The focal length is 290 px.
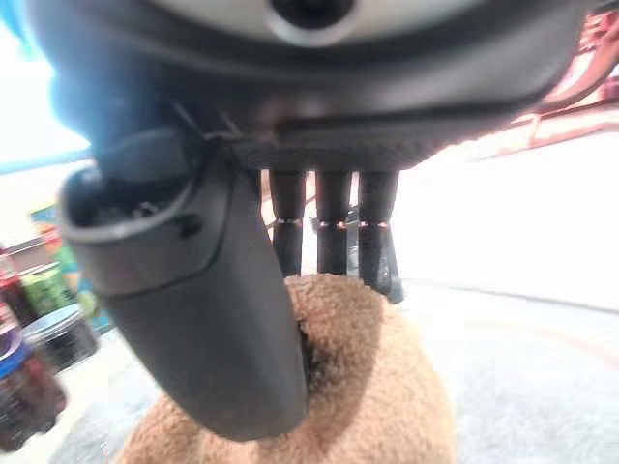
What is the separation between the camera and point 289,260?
140mm

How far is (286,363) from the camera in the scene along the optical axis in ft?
0.22

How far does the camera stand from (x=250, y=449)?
8.9cm

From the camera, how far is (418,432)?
0.262ft

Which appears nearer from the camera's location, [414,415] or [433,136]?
[433,136]

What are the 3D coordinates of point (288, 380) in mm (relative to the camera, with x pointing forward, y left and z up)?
(70, 4, -33)

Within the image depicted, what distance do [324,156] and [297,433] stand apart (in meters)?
0.08

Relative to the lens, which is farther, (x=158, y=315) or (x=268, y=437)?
(x=268, y=437)

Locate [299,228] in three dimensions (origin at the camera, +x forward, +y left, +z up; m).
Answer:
(0.148, 0.003, 0.006)

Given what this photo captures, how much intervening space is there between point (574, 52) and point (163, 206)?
0.07 m

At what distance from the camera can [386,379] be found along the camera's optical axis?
83 mm

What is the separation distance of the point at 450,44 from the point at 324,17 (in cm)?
1.9

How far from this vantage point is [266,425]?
7.2cm

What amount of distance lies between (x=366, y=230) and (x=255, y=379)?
0.301 ft

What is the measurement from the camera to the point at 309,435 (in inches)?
3.22

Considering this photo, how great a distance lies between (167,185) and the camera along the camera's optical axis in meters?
0.05

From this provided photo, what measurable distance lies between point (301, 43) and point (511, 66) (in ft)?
0.11

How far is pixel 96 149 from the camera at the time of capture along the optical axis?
4.7 cm

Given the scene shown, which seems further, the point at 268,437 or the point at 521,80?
the point at 268,437

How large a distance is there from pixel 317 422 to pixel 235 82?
0.280 feet

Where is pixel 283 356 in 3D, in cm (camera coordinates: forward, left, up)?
(6.7, 0.5, -2.7)
